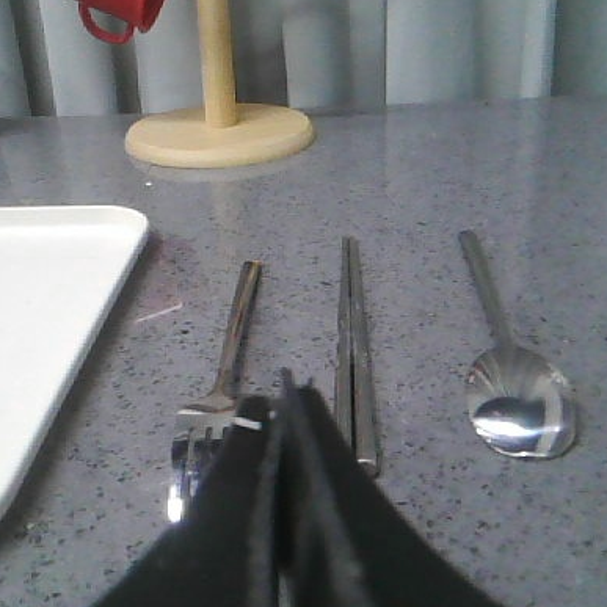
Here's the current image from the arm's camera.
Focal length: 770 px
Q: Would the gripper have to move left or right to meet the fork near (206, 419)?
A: left
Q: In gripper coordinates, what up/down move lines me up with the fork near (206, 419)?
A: Down: 8.2 cm.
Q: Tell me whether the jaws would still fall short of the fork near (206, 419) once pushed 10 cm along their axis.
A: Yes.
